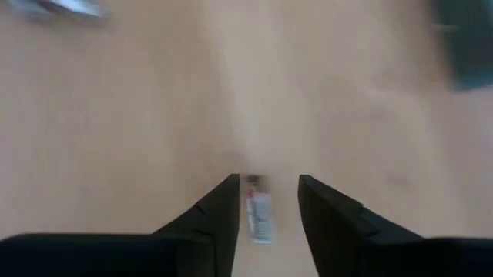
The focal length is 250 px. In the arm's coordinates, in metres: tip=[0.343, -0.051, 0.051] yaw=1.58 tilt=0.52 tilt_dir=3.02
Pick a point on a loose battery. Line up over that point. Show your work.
Loose battery: at (259, 218)
Spot straight below the gripper: (258, 181)
Offset right in the image ≈ 0.000 m
Offset up in the image ≈ -0.023 m
Image right, in the arm's axes = (cos(yaw), sin(yaw)) = (cos(1.58), sin(1.58)) = (-0.009, 1.000)
Image up, in the arm's axes = (-sin(yaw), cos(yaw)) = (-1.000, -0.009)
Move = offset right × image right + offset up × image up = 0.000 × (-0.009, 1.000) + (-0.023) × (-1.000, -0.009) = (0.023, 0.000) m
Goal = tip + move = (0.343, -0.051) + (0.023, 0.000) = (0.366, -0.051) m
Length of the move = √(0.023² + 0.000²) = 0.023 m
Lined up to begin with (within 0.02 m)? 0.023 ≥ 0.02, so no
